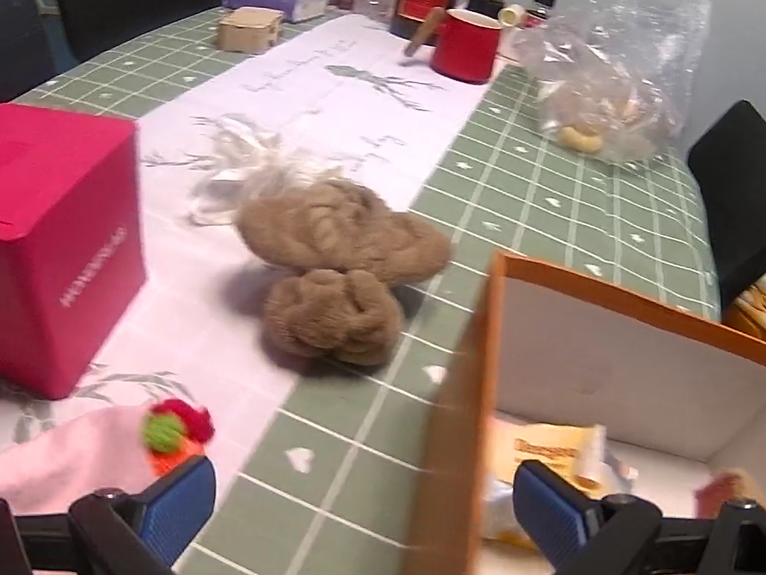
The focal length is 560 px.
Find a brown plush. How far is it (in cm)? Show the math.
Position in the image: (331, 230)
Edges: (235, 217), (402, 312)
Apparent size = √((402 − 235)² + (312 − 217)²) = 192 px
Physical size ≈ 11.5 cm
Distance from the camera = focal length × physical size / apparent size = 560 × 11.5 / 192 = 33.5 cm
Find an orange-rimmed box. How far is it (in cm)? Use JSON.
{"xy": [691, 398], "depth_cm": 29.9}
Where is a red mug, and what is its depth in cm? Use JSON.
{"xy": [468, 38], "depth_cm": 68.9}
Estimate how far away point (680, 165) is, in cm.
71.9
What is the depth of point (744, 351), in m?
0.266
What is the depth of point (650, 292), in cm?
46.9
